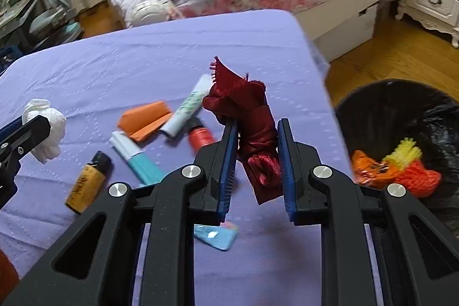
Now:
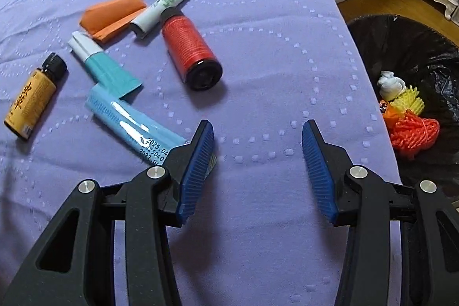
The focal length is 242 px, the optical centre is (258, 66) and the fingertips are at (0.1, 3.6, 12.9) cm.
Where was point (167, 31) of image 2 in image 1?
[192, 139]
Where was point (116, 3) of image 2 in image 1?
[146, 109]
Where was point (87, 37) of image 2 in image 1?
[125, 137]
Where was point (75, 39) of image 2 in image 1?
[116, 139]
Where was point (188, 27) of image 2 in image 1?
[209, 138]
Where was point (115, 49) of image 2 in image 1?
[151, 148]
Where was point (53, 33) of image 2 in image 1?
[92, 127]
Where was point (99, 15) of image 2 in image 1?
[134, 120]
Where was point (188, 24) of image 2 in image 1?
[209, 135]
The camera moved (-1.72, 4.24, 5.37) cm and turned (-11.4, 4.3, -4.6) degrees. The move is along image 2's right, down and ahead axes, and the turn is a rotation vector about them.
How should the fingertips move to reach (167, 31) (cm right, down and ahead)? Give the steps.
Same point in image 1: (192, 139)
Lens distortion: too large to triangulate
Estimated depth: about 15.1 cm
Right of the camera: about -6.0 cm
Down from the camera: about -2.3 cm
Offset = (right, down, depth) - fingertips = (-6.0, -2.3, 15.1) - (0.1, 3.6, 12.9) = (-6.1, -5.9, 2.2) cm
Between the fingers? no
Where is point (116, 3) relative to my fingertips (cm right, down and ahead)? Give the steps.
Same point in image 1: (146, 109)
Lens distortion: too large to triangulate
Estimated depth: about 17.5 cm
Right of the camera: about -12.1 cm
Down from the camera: about -5.4 cm
Offset = (right, down, depth) - fingertips = (-12.1, -5.4, 17.5) - (0.1, 3.6, 12.9) = (-12.2, -9.0, 4.6) cm
Between the fingers? no
